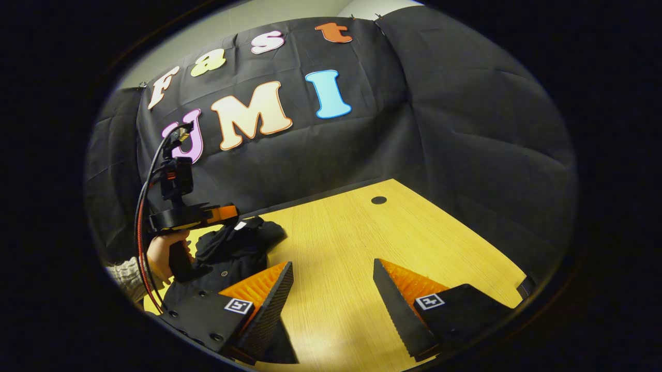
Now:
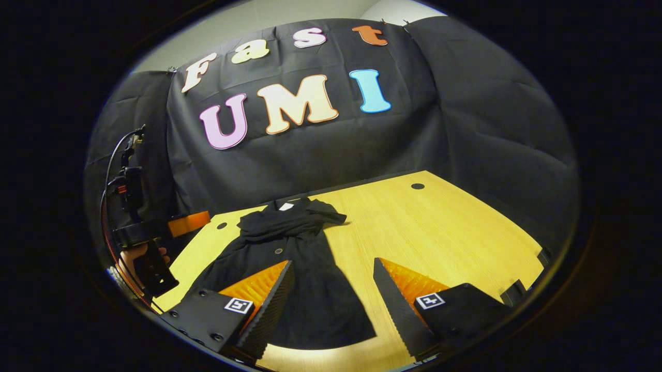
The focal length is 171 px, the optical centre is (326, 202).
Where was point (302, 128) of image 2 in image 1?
[255, 141]
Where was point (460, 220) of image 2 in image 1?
[420, 248]
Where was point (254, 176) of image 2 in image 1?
[214, 194]
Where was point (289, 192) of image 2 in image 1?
[250, 208]
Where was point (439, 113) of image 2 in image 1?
[410, 112]
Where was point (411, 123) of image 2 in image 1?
[377, 126]
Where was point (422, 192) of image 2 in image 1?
[383, 207]
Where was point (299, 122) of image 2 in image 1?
[251, 135]
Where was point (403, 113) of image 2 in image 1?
[366, 116]
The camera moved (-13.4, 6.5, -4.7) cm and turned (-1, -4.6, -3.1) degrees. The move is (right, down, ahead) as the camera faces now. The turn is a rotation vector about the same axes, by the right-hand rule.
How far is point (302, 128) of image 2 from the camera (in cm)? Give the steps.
Match in image 1: (255, 141)
Lens distortion: too large to triangulate
Depth ~ 75.6 cm
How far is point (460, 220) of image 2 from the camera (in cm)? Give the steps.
Match in image 1: (420, 248)
Lens distortion: too large to triangulate
Depth ~ 35.9 cm
